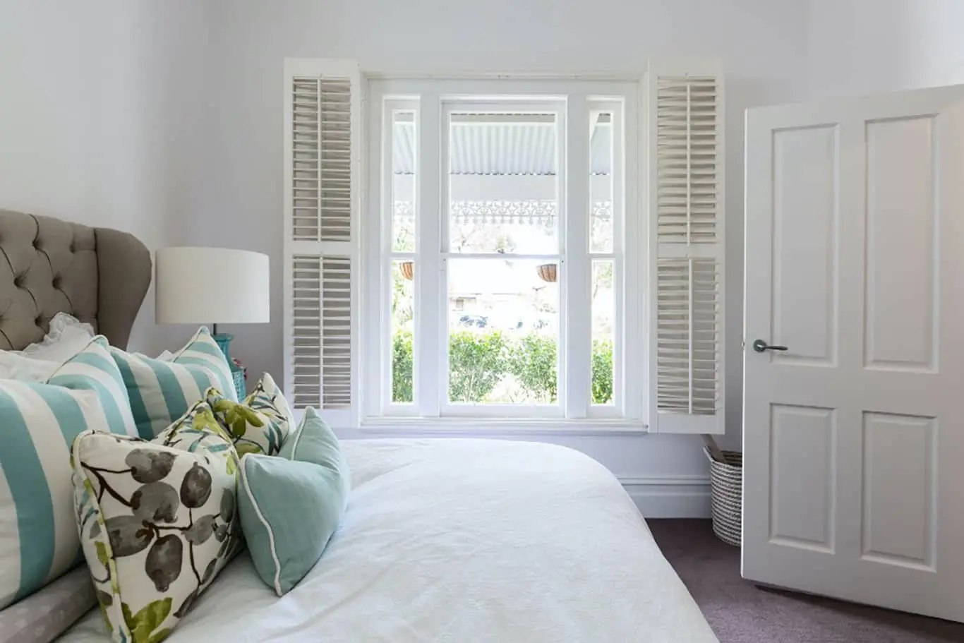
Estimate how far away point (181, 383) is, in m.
1.171
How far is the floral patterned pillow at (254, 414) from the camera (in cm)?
114.1
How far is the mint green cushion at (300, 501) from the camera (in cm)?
89.7
